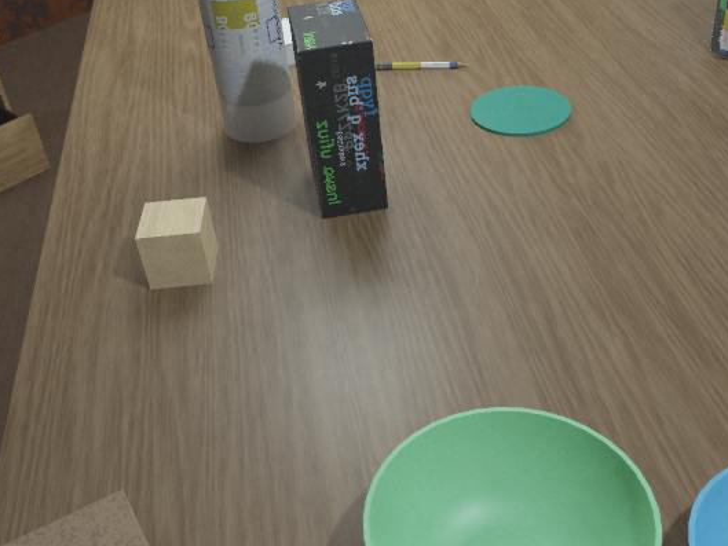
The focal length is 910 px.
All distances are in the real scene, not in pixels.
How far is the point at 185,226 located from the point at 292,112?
259 millimetres

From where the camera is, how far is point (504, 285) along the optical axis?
71.2 centimetres

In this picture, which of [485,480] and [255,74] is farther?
[255,74]

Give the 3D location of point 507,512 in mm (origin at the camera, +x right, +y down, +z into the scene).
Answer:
(85, 142, 536)

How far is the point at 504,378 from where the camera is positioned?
63.1 cm

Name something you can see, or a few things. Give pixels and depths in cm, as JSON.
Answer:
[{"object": "pencil", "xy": [419, 66], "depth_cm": 102.4}, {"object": "cube", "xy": [178, 242], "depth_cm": 72.4}, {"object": "box", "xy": [339, 106], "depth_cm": 74.5}, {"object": "bowl", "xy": [511, 517], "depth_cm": 53.3}]

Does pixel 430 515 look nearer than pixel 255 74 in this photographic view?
Yes

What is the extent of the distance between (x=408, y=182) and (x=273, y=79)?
17.8 centimetres

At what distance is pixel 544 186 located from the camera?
0.818 m

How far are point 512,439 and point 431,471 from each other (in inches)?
2.05

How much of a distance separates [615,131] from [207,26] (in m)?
0.408

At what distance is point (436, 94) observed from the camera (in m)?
0.979

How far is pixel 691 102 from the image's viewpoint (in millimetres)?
913

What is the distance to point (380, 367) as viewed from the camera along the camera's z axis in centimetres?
65.2

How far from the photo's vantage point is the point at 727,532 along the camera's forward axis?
19.71 inches

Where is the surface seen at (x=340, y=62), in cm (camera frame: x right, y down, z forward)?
(-1.9, -16.7, 72.2)

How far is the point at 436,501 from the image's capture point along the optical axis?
0.532 m
